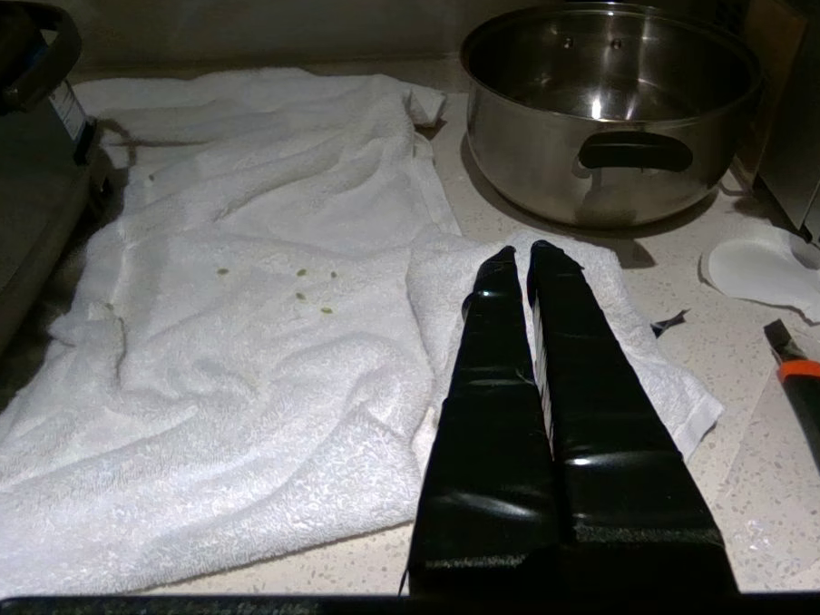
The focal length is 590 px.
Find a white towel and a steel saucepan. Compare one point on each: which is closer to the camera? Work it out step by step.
White towel: at (207, 444), depth ≈ 34.8 cm
Steel saucepan: at (618, 87), depth ≈ 60.0 cm
Compare the depths: 34.8 < 60.0
Answer: white towel
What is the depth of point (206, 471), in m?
0.334
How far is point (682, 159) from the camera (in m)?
0.390
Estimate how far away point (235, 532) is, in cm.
30.8
